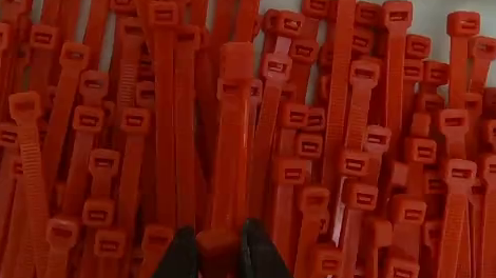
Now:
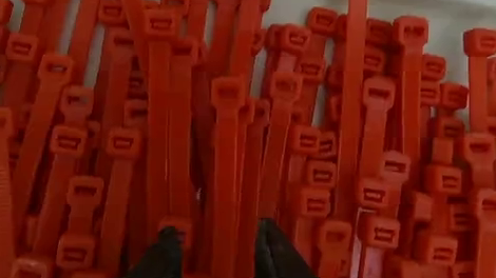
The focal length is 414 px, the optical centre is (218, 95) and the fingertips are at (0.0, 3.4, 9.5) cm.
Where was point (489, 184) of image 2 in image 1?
[459, 154]
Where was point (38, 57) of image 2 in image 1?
[58, 45]
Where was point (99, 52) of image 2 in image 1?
[112, 38]
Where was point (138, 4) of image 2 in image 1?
out of view
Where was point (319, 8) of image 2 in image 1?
out of view
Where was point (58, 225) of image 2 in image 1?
[83, 191]
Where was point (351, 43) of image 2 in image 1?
[341, 28]
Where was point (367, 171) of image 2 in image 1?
[351, 143]
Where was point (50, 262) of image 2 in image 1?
[78, 221]
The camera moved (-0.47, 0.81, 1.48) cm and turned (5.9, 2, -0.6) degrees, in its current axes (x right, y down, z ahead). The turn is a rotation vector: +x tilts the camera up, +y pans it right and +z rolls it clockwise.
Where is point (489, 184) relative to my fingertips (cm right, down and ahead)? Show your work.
In image 1: (459, 154)
Lens distortion: small
Corrected for the turn = (459, 154) rotated by (-5.9, -2, 0.6) degrees = (444, 199)
Shift in x = 444 − 489 = -45 px
Pixels from centre = 444 − 218 = 226 px
Depth = (focal length × move right − pixels from centre × move ahead) ÷ shift = (414 × (-0.47) − 226 × 1.48) ÷ (-45) = (-194.58 − 334.48) ÷ (-45) = -529.06 ÷ (-45) = 11.8 cm
Right of the camera = (x − centre x) × depth ÷ focal length = (489 − 218) × 11.8 ÷ 414 = 7.7 cm
Down from the camera = (y − centre y) × depth ÷ focal length = (184 − 95) × 11.8 ÷ 414 = 2.5 cm
From the fingertips = (right, down, depth) − fingertips = (7.7, 2.5, 11.8) − (0.0, 3.4, 9.5) = (7.7, -0.9, 2.3) cm
Would closing now pinch that exact spot? no
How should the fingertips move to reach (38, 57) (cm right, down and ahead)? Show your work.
In image 1: (58, 45)
Lens distortion: small
Corrected for the turn = (58, 45) rotated by (-5.9, -2, 0.6) degrees = (43, 86)
Shift in y = 86 − 57 = 29 px
Pixels from centre = 86 − 95 = -9 px
Depth = (focal length × move down − pixels from centre × move ahead) ÷ shift = (414 × 0.81 − (-9) × 1.48) ÷ 29 = (335.34 − (-13.32)) ÷ 29 = 348.66 ÷ 29 = 12.0 cm
Right of the camera = (x − centre x) × depth ÷ focal length = (38 − 218) × 12.0 ÷ 414 = -5.2 cm
Down from the camera = (y − centre y) × depth ÷ focal length = (57 − 95) × 12.0 ÷ 414 = -1.1 cm
From the fingertips = (right, down, depth) − fingertips = (-5.2, -1.1, 12.0) − (0.0, 3.4, 9.5) = (-5.2, -4.5, 2.5) cm
Would closing now pinch that exact spot? no
